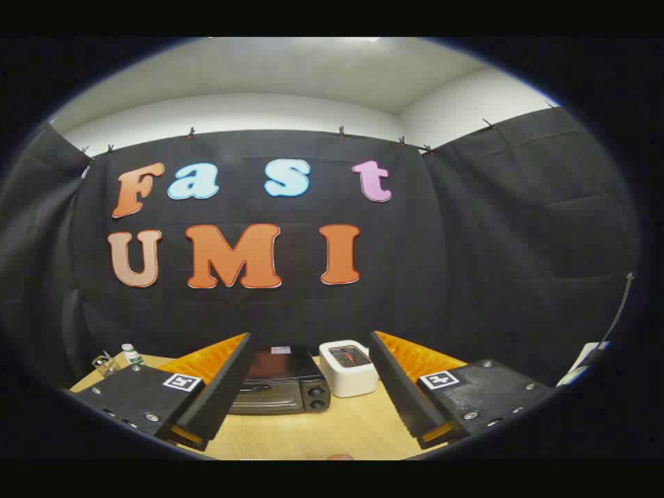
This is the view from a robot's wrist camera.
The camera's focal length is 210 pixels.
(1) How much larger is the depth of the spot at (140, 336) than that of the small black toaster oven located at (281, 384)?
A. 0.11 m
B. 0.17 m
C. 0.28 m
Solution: B
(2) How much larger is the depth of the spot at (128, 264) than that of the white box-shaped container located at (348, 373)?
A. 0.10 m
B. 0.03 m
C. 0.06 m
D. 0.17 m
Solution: A
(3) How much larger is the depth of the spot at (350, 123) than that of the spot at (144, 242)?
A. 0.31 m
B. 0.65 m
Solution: B
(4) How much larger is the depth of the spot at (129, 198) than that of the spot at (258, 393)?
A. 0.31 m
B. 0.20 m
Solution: B
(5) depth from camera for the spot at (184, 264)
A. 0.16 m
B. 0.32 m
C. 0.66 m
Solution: C
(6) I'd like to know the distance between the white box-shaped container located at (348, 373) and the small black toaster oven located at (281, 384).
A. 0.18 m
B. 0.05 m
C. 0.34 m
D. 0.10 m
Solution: A
